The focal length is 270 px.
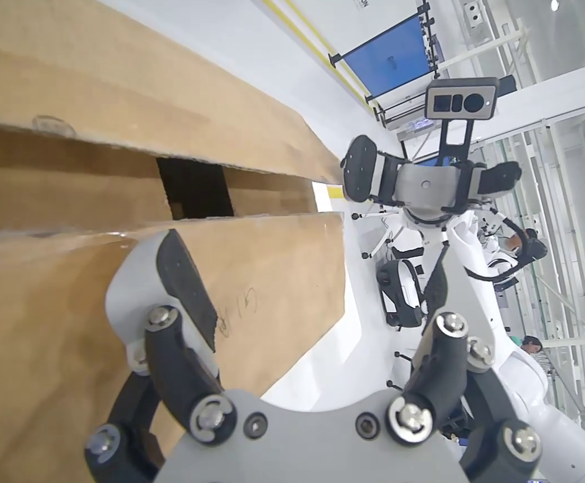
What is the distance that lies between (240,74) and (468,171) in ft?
5.585

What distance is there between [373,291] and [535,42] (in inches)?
303.24

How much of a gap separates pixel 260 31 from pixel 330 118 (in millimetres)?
1114

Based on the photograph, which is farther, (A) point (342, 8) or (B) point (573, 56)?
(B) point (573, 56)

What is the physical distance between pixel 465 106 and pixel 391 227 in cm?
323.7

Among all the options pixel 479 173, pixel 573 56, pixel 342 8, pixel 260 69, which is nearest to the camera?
pixel 479 173

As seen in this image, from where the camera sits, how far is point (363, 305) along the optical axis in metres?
2.443

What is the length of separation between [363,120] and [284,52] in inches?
81.29

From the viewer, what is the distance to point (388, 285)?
2.708 metres

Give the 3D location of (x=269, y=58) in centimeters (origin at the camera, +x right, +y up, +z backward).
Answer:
(-17.5, 132.9, -189.9)

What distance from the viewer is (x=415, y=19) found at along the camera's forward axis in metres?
2.550

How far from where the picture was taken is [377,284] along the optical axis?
2.797 meters

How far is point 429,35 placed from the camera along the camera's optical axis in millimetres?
2848

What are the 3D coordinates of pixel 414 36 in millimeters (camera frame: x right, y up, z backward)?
(1380, 2348, -2816)

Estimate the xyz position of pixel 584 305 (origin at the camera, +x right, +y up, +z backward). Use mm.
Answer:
(7199, -1622, -5640)

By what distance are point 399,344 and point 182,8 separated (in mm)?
3313

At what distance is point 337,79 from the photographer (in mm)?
3153

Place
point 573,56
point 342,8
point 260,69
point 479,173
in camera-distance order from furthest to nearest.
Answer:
point 573,56
point 342,8
point 260,69
point 479,173

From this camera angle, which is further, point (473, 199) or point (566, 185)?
point (566, 185)

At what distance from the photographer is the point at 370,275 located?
8.785ft

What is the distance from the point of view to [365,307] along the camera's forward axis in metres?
2.473

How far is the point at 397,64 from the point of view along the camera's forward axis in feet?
10.950

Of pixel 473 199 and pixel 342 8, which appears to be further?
pixel 342 8
